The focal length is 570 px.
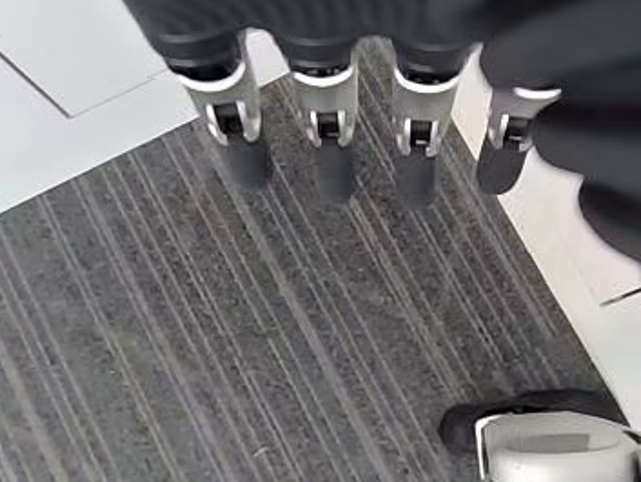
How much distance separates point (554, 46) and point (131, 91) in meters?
0.645

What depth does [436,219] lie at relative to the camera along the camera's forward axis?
650 millimetres

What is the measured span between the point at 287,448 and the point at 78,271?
31.3 centimetres

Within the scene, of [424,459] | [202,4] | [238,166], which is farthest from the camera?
[424,459]

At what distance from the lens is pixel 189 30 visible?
0.318 feet

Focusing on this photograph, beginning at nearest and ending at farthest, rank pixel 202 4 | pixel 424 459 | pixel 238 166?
pixel 202 4 → pixel 238 166 → pixel 424 459

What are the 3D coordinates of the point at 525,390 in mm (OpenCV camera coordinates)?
(226, 164, 587)

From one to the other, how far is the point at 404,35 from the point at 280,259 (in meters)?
0.593

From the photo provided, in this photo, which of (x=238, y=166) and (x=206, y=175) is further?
(x=206, y=175)

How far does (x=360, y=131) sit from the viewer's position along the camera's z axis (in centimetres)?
69.4

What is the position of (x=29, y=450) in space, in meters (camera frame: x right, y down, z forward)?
(-0.314, 0.232, 0.665)

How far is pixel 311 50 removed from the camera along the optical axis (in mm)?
116

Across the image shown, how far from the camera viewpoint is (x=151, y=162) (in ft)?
2.382

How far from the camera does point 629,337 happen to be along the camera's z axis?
53.9 centimetres

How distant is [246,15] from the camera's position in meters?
0.090

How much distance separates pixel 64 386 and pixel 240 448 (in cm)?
20.8

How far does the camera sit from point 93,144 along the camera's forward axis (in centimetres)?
70.7

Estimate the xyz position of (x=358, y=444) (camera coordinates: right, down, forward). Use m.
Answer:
(0.041, 0.224, 0.605)

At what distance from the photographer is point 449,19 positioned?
7.2 cm

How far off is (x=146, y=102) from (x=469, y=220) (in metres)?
0.375

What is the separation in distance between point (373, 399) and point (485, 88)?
1.241 feet

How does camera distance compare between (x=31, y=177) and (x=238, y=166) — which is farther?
(x=31, y=177)

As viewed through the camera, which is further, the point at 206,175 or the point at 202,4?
the point at 206,175
